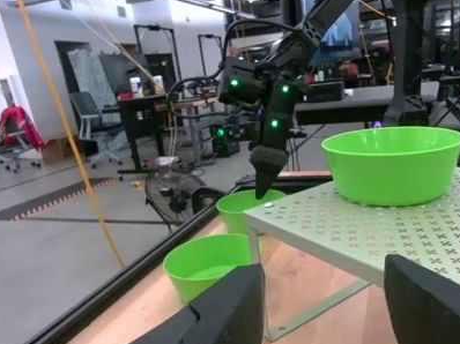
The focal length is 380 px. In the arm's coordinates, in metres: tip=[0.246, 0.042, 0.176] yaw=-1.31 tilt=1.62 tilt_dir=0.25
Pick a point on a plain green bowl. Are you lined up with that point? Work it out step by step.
Plain green bowl: at (392, 163)
Where the gripper would land if it went straight down: below the picture
Gap right in the picture ≈ 0.068 m
Gap up in the picture ≈ 0.177 m
Picture right, in the arm's axes = (cos(yaw), sin(yaw)) = (cos(-1.31), sin(-1.31)) = (0.258, -0.966)
Picture up, in the arm's axes = (-sin(yaw), cos(yaw)) = (0.966, 0.258)
Move = gap right × picture right + gap up × picture up = 0.068 × (0.258, -0.966) + 0.177 × (0.966, 0.258) = (0.189, -0.020) m
Target = tip + move = (0.246, 0.042) + (0.189, -0.020) = (0.435, 0.022) m
Length of the move = √(0.189² + (-0.020)²) = 0.190 m
Lined up (within 0.02 m)? 0.190 ≥ 0.02, so no
